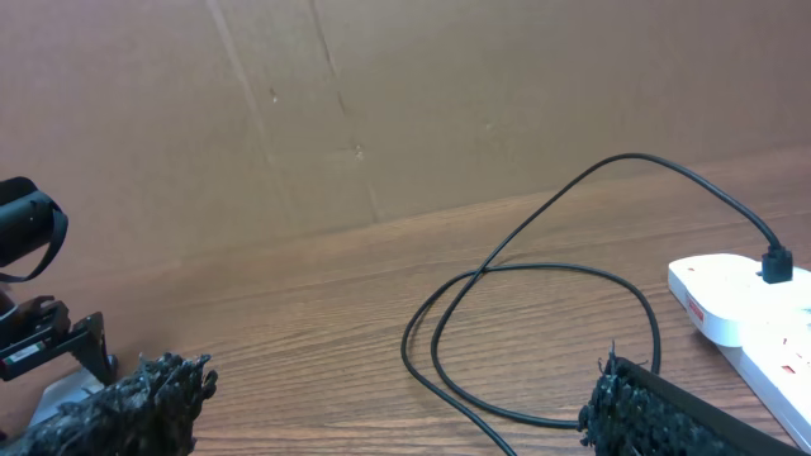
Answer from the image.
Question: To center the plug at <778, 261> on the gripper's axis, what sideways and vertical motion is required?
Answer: 23.5 centimeters right; 5.5 centimeters down

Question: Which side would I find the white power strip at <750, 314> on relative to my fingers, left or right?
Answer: Right

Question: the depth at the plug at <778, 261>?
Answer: 25.5 centimeters

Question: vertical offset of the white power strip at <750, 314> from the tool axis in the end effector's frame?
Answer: 8.6 centimeters down

